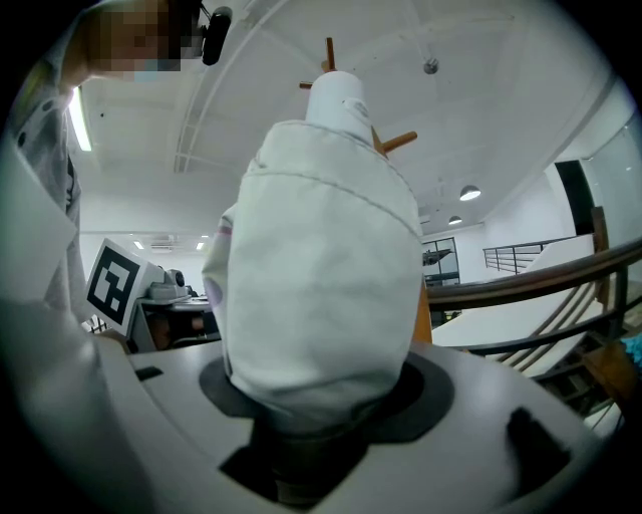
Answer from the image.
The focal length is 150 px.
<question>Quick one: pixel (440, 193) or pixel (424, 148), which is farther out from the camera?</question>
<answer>pixel (440, 193)</answer>
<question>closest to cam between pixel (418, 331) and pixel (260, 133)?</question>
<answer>pixel (418, 331)</answer>
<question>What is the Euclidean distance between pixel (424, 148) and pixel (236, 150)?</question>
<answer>3.81 meters</answer>
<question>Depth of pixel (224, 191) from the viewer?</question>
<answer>3.02 meters</answer>
